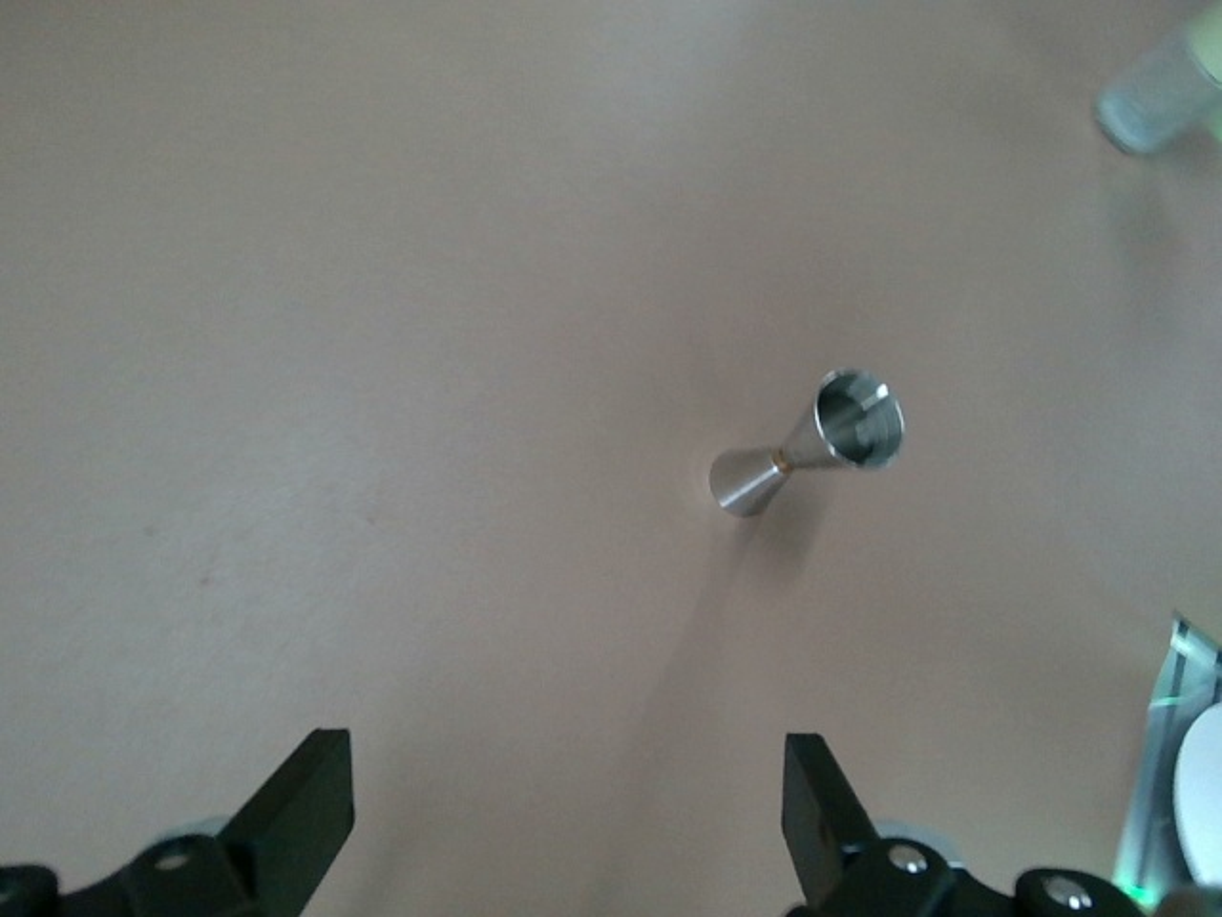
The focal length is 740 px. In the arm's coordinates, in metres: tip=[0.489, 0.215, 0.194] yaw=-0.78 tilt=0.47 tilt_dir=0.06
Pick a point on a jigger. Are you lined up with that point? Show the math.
Jigger: pixel (850, 428)
Where the gripper would land: (462, 702)
Gap right in the picture ≈ 0.175 m
Gap up in the picture ≈ 0.126 m
Picture right, in the arm's axes = (cos(yaw), sin(yaw)) = (cos(-0.78), sin(-0.78)) = (0.711, -0.703)
Picture up, in the arm's axes = (-sin(yaw), cos(yaw)) = (0.703, 0.711)
Move = gap right × picture right + gap up × picture up = 0.175 × (0.711, -0.703) + 0.126 × (0.703, 0.711) = (0.213, -0.033) m
Target = tip + move = (0.489, 0.215) + (0.213, -0.033) = (0.702, 0.182) m
Distance to move = √(0.213² + (-0.033)²) = 0.216 m
Lined up (within 0.02 m)? 0.216 ≥ 0.02, so no
